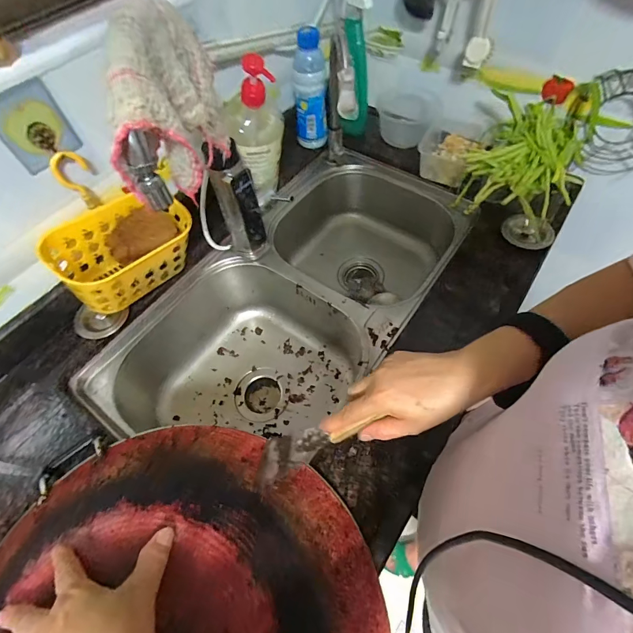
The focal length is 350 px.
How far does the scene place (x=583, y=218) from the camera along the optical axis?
834mm

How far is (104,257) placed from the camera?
0.577 meters

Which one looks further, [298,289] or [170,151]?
[298,289]

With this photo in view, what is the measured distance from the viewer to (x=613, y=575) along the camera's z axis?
144 mm

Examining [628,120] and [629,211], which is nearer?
[628,120]

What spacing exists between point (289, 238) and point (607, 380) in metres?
0.847

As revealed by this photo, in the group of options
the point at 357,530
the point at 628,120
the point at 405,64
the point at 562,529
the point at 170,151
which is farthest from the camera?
the point at 405,64

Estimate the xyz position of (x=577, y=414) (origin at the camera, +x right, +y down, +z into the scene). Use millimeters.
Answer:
(142, 53, 190)

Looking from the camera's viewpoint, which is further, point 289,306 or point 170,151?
point 289,306

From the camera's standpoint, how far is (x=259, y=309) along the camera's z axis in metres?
0.793

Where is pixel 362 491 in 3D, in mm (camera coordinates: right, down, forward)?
(57, 218, 434)

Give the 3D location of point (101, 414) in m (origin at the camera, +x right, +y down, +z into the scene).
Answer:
(-0.333, 0.151, 0.540)

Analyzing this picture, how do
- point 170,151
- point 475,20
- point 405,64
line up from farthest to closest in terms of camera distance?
point 405,64
point 475,20
point 170,151

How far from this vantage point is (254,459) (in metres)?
0.412

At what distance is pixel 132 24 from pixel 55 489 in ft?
1.591

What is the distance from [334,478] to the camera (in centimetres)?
44.7

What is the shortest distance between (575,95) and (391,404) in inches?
29.95

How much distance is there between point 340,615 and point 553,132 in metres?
0.832

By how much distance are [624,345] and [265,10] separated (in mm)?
850

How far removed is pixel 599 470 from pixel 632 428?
25 mm

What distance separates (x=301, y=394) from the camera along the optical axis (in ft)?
2.372

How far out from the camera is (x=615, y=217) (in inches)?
31.68

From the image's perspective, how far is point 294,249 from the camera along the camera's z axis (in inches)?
38.55
